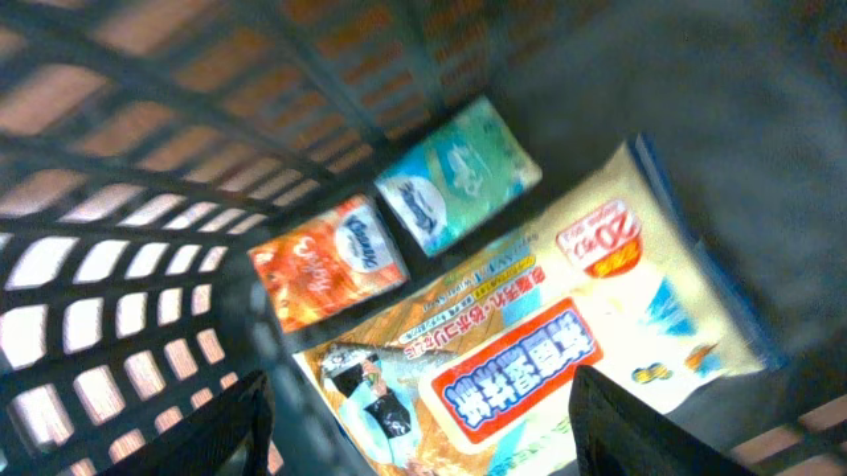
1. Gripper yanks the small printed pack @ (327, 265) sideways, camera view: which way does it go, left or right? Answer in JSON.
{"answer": "right"}
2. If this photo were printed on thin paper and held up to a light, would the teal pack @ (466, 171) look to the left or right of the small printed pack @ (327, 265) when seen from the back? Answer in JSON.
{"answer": "left"}
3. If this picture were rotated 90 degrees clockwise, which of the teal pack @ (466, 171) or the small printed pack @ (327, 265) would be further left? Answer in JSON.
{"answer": "the small printed pack"}
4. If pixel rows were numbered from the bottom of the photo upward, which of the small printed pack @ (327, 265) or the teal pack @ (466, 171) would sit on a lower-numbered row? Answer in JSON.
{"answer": "the small printed pack"}
